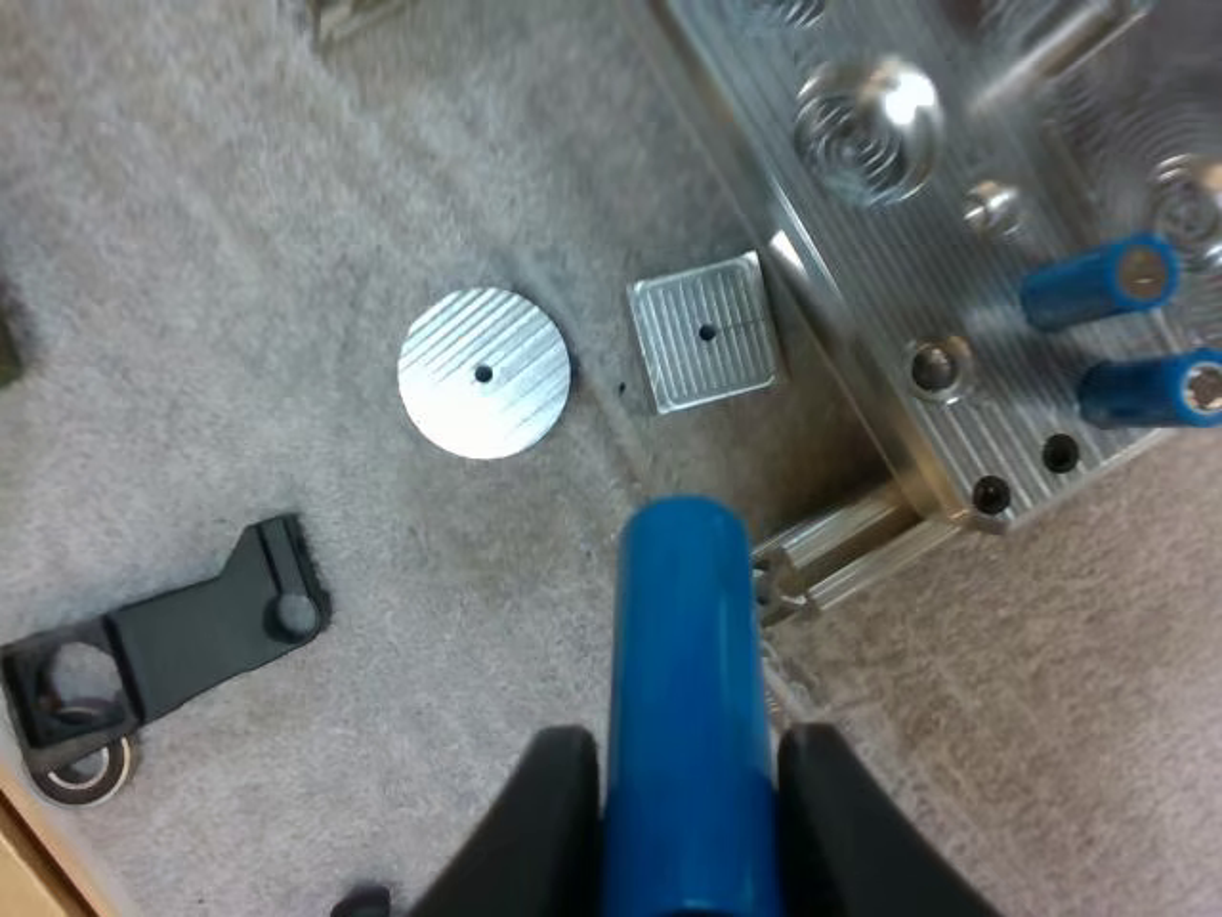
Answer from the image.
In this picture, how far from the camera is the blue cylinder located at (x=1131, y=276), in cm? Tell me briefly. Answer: The blue cylinder located at (x=1131, y=276) appears at a camera distance of 27.0 centimeters.
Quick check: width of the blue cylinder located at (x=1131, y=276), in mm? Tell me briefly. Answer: The blue cylinder located at (x=1131, y=276) is approximately 16 millimeters in width.
